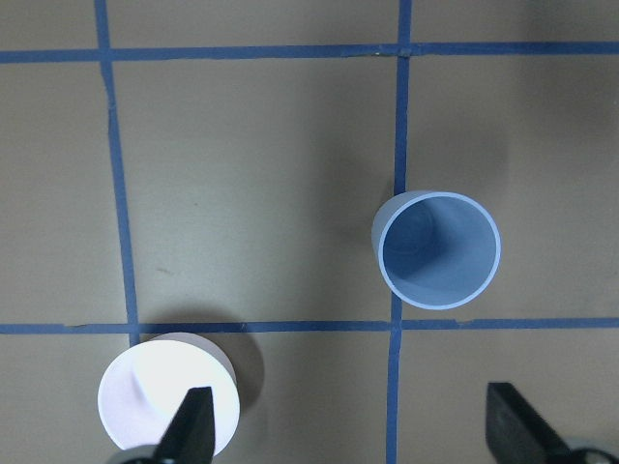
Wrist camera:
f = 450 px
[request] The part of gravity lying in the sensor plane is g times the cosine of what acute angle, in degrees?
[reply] Around 79 degrees.
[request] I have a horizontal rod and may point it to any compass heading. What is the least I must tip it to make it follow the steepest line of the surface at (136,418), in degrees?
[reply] Around 74 degrees.
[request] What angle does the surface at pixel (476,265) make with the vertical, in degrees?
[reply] Around 8 degrees.
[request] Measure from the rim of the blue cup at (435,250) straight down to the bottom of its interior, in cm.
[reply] Around 10.2 cm.
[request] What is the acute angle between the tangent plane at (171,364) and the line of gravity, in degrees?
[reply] Around 87 degrees.
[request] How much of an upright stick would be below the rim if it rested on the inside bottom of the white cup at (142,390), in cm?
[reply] Around 4.3 cm.
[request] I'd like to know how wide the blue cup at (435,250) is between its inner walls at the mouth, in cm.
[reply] Around 7.1 cm.
